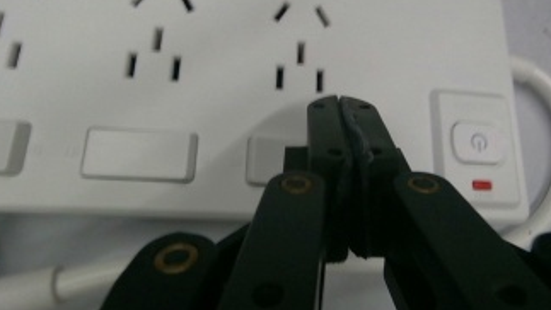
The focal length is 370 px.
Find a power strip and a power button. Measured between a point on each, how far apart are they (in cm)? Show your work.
Power strip: pixel (147, 57), depth ≈ 10.9 cm
Power button: pixel (478, 142), depth ≈ 11.9 cm
Gap in the image plane ≈ 10.5 cm
Depth gap = 11.9 − 10.9 = 1.0 cm
Distance = √(gap in the image plane² + depth gap²) = √(10.5² + 1.0²) = 10.5 cm
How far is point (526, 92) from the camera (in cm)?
15.6
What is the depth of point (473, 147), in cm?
11.8
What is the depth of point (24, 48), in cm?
10.4
